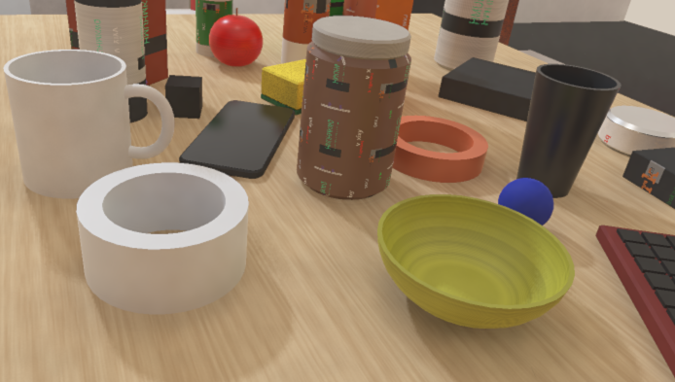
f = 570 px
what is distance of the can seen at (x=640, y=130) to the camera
0.613 metres or so.

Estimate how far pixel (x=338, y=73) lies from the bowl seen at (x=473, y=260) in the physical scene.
Looks like 0.170 metres.

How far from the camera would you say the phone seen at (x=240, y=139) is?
Roughly 0.542 metres.

